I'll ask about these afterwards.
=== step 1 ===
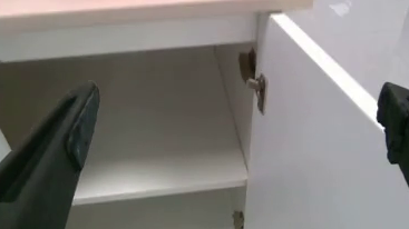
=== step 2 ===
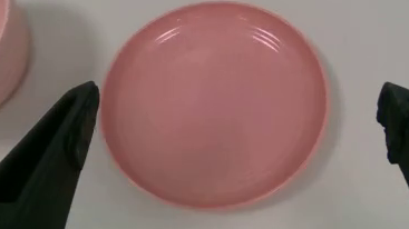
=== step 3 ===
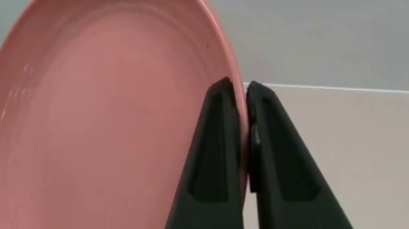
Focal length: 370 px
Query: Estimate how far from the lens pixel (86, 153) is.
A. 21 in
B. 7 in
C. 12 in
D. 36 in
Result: B
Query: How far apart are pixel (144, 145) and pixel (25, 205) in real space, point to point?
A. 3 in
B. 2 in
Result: A
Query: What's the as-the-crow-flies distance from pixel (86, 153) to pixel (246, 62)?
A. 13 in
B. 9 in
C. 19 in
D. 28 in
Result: D
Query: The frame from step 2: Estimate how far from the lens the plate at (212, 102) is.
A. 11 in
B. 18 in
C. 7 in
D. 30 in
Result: A
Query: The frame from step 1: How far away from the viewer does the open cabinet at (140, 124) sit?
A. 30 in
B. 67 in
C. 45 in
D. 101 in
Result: A
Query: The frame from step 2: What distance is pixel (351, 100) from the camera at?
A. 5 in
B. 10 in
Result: B
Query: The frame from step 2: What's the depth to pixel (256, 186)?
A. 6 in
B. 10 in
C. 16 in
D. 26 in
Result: B
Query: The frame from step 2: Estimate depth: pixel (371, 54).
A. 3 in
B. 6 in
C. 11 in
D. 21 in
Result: C
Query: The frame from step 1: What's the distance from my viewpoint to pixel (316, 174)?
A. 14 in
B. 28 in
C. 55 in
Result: A
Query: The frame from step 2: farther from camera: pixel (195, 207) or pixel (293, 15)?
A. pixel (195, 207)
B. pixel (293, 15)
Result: B
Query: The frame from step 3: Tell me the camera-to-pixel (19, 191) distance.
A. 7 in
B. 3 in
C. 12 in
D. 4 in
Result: A
